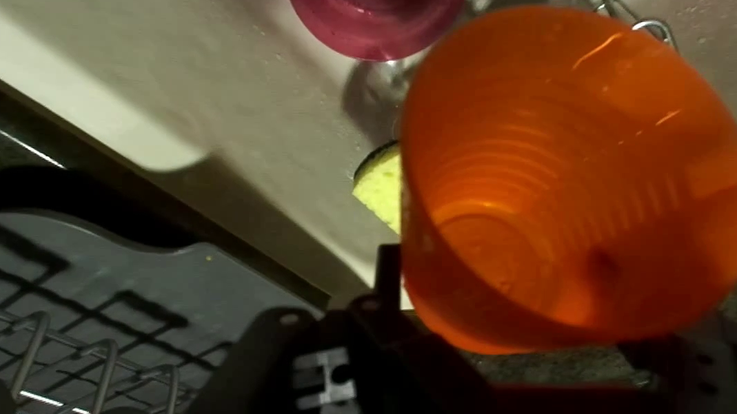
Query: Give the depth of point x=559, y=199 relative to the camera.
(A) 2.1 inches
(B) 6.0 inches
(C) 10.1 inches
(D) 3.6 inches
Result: B
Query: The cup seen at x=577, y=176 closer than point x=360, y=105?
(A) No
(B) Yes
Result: B
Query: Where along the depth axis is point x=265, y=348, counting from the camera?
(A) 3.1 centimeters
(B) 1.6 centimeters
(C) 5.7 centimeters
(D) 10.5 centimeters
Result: D
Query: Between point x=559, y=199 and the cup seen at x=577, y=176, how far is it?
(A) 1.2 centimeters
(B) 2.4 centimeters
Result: A
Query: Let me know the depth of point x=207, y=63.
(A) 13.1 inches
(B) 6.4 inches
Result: A
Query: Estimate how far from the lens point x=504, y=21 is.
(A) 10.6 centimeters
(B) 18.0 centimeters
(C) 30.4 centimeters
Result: A
